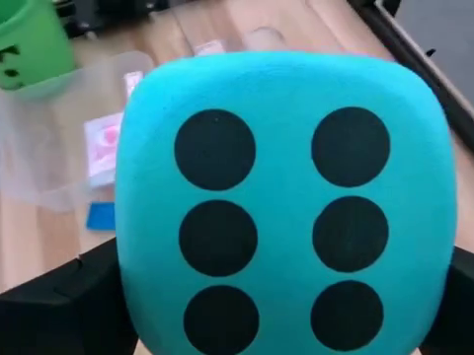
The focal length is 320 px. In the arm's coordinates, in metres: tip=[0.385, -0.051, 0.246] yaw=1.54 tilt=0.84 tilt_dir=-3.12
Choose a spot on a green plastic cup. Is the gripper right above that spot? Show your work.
Green plastic cup: at (1, 35)
Where the gripper would land: (272, 232)
Gap right in the image ≈ -0.297 m
Gap up in the image ≈ 0.279 m
Image right, in the arm's axes = (cos(yaw), sin(yaw)) = (cos(1.54), sin(1.54)) = (0.031, 1.000)
Image up, in the arm's axes = (-sin(yaw), cos(yaw)) = (-1.000, 0.031)
Move = gap right × image right + gap up × image up = -0.297 × (0.031, 1.000) + 0.279 × (-1.000, 0.031) = (-0.288, -0.288) m
Goal = tip + move = (0.385, -0.051) + (-0.288, -0.288) = (0.097, -0.339) m
Distance to move = √((-0.288)² + (-0.288)²) = 0.407 m
Lined up (within 0.02 m)? 0.407 ≥ 0.02, so no
